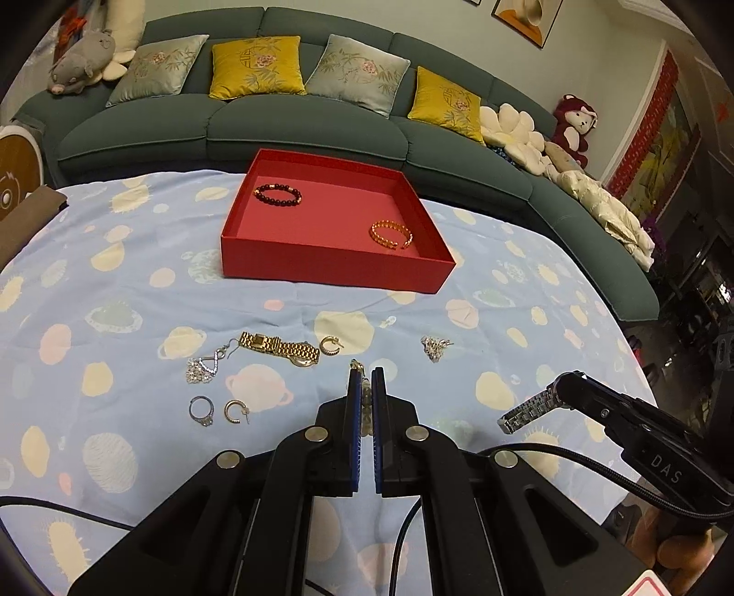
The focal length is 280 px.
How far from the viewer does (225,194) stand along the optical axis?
1.133 feet

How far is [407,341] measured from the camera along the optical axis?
0.27 metres

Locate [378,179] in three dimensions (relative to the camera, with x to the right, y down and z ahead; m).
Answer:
(0.017, -0.218, 0.445)

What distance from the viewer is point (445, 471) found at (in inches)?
2.43

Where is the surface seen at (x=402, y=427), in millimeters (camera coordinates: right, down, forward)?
(11, 38, 85)

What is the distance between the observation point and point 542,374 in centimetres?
29.8

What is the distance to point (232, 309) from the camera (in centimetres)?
23.7

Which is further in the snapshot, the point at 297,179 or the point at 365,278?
the point at 297,179

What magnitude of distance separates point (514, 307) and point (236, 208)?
0.38 metres

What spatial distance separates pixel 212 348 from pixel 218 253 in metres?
0.12

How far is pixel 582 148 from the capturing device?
1.52 m

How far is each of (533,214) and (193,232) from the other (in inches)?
52.86

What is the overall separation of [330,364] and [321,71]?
52.62 inches

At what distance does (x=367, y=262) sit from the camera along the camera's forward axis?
0.894 ft

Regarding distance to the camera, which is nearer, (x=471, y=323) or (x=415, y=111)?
(x=471, y=323)

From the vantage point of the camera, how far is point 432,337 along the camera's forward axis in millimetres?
283

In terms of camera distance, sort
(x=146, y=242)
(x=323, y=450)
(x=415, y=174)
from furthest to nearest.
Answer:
(x=415, y=174)
(x=146, y=242)
(x=323, y=450)

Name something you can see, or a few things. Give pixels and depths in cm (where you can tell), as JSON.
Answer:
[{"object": "red tray", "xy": [321, 264], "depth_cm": 26.7}, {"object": "silver watch", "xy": [528, 411]}]
